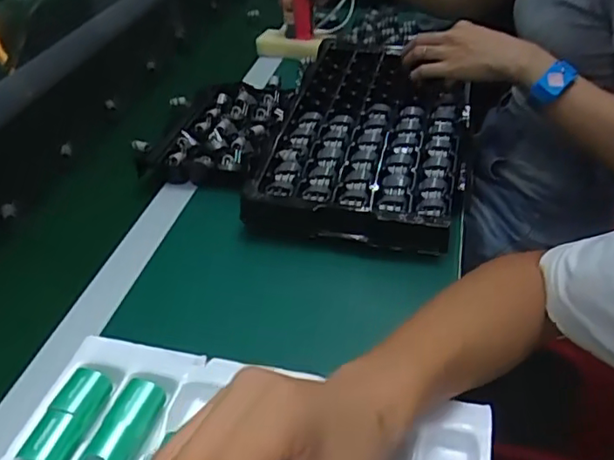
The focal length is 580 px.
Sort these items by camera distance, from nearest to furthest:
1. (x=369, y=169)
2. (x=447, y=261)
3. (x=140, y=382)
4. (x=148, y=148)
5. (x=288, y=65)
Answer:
(x=140, y=382), (x=447, y=261), (x=369, y=169), (x=148, y=148), (x=288, y=65)

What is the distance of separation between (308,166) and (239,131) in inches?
5.29

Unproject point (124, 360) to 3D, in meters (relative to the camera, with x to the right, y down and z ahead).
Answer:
(-0.139, 0.100, 0.453)

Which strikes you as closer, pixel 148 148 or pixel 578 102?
pixel 578 102

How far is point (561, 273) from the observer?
419 millimetres

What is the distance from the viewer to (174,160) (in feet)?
2.15

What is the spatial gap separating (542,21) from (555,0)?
2.5 cm

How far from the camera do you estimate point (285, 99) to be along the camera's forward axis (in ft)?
2.44

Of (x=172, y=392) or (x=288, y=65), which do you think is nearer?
(x=172, y=392)

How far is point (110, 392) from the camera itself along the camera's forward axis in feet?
1.43

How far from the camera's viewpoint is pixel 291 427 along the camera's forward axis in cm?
25.1

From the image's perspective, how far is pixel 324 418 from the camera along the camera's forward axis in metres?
0.27

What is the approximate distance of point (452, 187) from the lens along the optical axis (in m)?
0.56

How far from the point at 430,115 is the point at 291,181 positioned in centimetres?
18.1

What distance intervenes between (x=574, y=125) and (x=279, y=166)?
1.011 ft

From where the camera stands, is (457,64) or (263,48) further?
(263,48)

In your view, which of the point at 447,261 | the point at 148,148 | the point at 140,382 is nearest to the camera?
the point at 140,382

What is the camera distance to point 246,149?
2.159 feet

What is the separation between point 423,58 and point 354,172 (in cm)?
17.2

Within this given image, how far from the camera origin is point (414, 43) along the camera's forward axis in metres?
0.66

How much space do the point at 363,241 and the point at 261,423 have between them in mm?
307

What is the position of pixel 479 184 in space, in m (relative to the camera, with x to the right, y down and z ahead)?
(0.243, -0.065, 0.804)

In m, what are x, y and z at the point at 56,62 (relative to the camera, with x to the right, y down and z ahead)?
(-0.381, -0.256, 0.910)
